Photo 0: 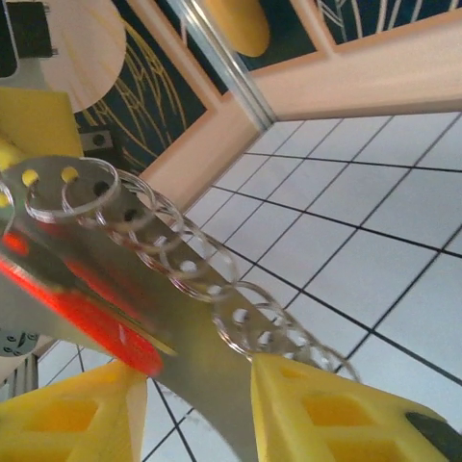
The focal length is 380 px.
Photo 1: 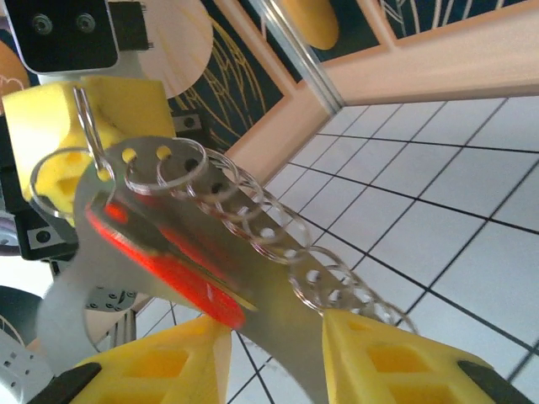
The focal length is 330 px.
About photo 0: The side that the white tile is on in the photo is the right.
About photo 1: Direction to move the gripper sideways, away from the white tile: left.
